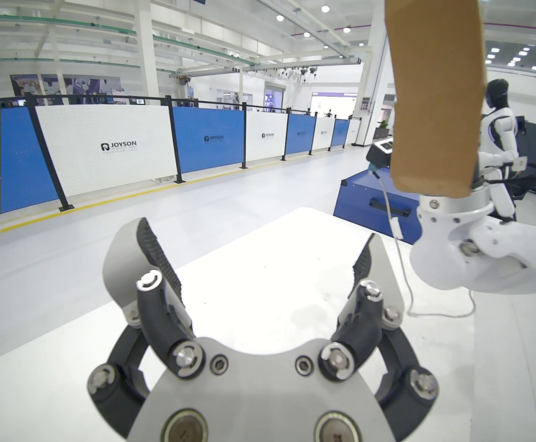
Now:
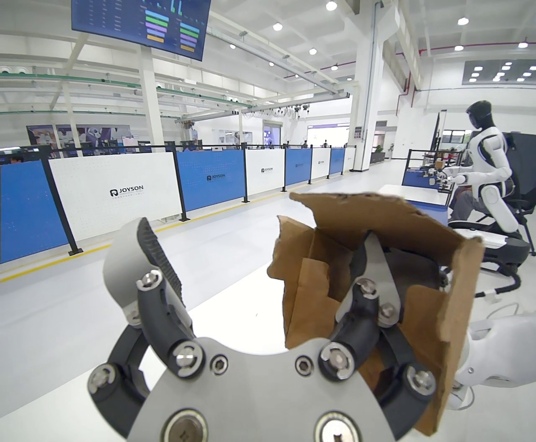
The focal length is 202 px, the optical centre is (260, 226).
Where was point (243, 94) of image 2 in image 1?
[246, 50]
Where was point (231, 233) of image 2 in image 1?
[228, 198]
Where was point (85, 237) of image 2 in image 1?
[75, 192]
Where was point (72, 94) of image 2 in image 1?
[59, 40]
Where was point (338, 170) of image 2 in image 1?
[341, 143]
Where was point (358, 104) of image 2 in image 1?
[369, 72]
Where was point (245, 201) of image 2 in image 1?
[243, 168]
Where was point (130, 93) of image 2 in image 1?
[122, 40]
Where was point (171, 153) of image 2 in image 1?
[166, 107]
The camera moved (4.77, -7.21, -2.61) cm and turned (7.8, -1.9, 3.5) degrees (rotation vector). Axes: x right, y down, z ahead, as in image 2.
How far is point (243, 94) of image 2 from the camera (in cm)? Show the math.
In image 1: (246, 50)
Lens distortion: too large to triangulate
Depth ≈ 604.7 cm
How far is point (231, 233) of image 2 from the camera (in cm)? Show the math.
In image 1: (228, 198)
Lens distortion: small
With the camera's turn undone = (228, 198) rotated by (-7.8, 1.9, -3.5) degrees = (234, 227)
Parallax in y = 227 − 233 = -6 px, too small to triangulate
Depth ≈ 271.1 cm
